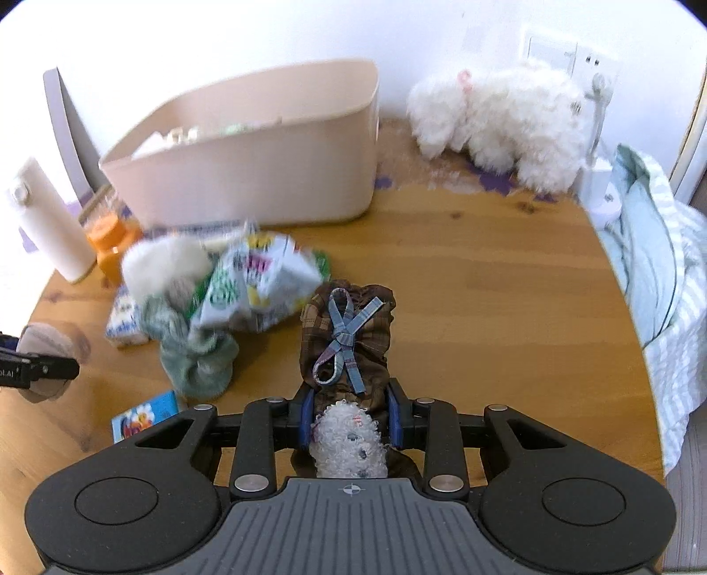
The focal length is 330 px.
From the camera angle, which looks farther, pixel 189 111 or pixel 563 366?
pixel 189 111

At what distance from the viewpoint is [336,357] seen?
0.380 ft

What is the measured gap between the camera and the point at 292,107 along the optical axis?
1.193 ft

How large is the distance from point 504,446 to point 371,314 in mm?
70

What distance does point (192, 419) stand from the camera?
80mm

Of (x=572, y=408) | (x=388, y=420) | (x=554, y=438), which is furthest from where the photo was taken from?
(x=572, y=408)

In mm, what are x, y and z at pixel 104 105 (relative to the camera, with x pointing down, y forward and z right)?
(-392, 394, -466)

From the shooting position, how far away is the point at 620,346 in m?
0.20

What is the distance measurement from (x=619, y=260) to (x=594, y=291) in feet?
0.46

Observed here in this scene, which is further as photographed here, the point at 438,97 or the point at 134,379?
the point at 438,97

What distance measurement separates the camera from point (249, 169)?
242 millimetres

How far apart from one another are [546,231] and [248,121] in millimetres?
397

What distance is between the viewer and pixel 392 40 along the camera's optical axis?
0.34 metres

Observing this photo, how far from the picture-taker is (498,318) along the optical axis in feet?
0.75

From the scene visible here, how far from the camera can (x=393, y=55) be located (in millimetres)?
354

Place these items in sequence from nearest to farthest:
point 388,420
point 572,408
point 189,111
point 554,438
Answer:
point 554,438 < point 388,420 < point 572,408 < point 189,111

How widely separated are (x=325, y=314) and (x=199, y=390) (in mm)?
134

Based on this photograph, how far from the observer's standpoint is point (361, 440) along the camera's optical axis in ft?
0.32

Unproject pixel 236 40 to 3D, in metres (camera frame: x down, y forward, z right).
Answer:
(-0.411, 0.346, -0.170)

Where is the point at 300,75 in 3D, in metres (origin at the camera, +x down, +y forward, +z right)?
(-0.298, 0.332, -0.060)

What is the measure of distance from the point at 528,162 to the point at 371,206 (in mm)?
189

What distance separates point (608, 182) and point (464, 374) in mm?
337
